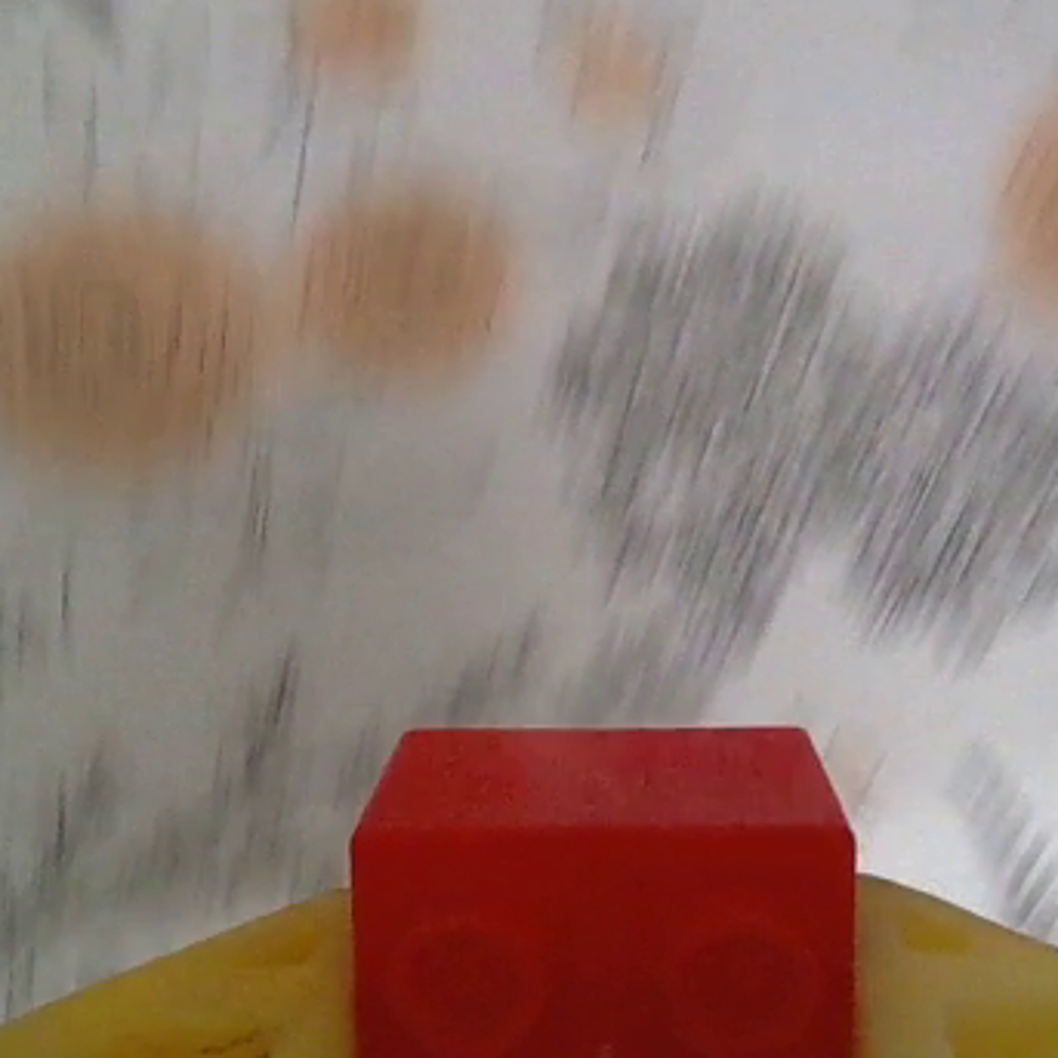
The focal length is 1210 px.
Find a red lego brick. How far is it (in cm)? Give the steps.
Pixel: (599, 917)
Opposite edges: (356, 990), (852, 990)
Size in the image = 852 − 356 = 496 px
True size ≈ 3.1 cm
Depth = focal length × true size / size in the image = 1210 × 3.1 / 496 = 7.6 cm
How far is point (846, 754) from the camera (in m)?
0.163
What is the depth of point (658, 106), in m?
0.174
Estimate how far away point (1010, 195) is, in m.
0.175
